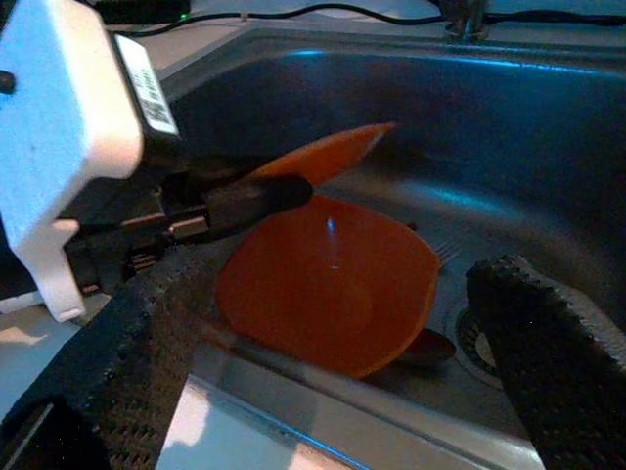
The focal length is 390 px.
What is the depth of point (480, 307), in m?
0.095
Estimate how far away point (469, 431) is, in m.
0.143
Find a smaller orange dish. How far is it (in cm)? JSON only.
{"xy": [331, 283], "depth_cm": 40.2}
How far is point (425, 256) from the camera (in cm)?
36.7
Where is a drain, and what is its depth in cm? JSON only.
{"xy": [474, 357], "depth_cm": 36.9}
